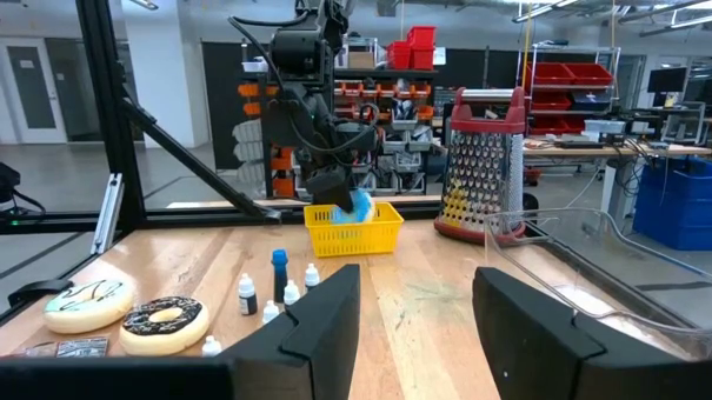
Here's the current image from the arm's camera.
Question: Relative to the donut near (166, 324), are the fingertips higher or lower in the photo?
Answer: higher

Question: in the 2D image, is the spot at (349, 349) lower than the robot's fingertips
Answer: yes

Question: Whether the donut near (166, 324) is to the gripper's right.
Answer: no

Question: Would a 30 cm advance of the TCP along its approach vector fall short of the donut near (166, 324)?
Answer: no

